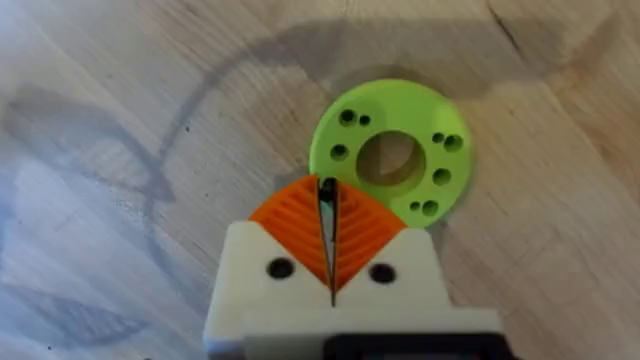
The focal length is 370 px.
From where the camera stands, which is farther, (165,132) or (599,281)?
(599,281)

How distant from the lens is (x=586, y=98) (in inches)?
8.06

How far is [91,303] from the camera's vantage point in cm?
25.2

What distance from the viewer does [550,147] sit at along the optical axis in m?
0.214

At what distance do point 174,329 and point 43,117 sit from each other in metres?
0.160

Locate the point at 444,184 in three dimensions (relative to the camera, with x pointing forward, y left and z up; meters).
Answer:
(0.201, -0.066, -0.005)

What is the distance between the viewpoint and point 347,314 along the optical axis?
0.115 m

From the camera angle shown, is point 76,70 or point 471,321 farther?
point 76,70

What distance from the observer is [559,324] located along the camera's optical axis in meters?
0.252

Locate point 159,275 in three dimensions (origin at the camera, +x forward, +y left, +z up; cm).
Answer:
(24.4, 11.0, -6.7)

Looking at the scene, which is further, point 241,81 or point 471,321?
point 241,81

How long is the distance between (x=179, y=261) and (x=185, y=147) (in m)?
0.078

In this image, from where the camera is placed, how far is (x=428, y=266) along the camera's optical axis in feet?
0.480

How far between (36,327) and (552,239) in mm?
356

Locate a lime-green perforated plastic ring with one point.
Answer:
(393, 150)

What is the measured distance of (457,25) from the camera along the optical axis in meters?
0.194

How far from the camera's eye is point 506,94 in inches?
8.05
